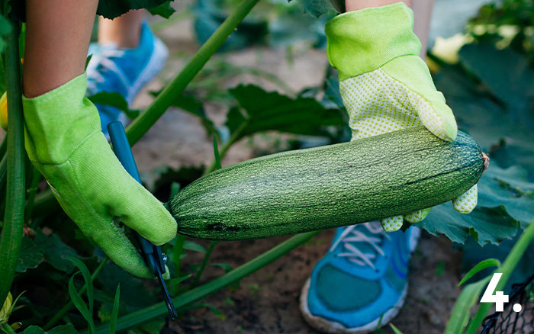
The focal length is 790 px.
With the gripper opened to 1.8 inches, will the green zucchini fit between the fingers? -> no
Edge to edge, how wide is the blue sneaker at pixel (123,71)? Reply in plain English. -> Close to 4.2 inches.
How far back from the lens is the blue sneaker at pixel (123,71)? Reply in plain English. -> The camera is 49.8 inches from the blue sneaker at pixel (123,71).
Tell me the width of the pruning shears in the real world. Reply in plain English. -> Maybe 2.0 inches.
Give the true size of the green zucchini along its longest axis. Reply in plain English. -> Somewhere around 11.8 inches.
